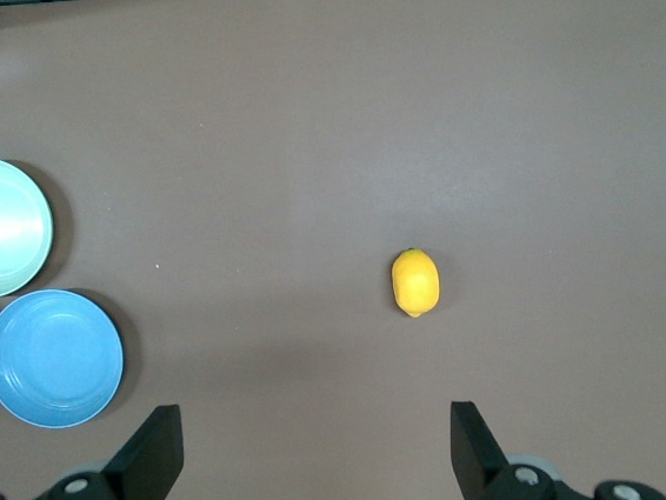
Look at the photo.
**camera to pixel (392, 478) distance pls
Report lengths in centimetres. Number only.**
66.2

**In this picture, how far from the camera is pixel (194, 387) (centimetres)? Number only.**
67.1

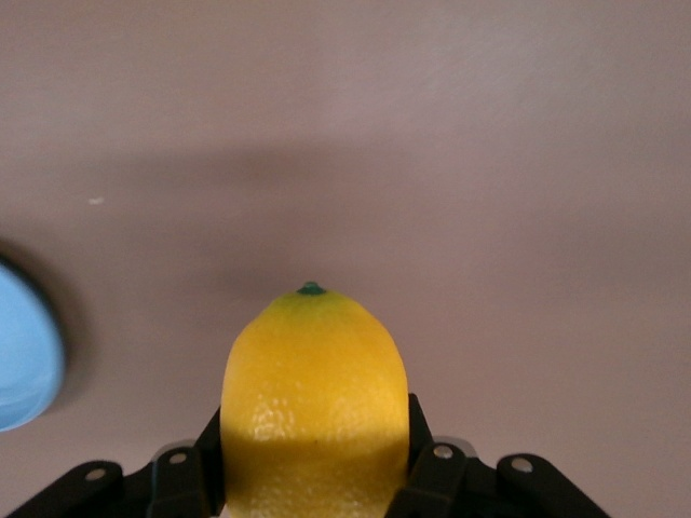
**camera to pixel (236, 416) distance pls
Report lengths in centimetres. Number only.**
11.7

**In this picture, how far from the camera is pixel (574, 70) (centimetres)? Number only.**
30.5

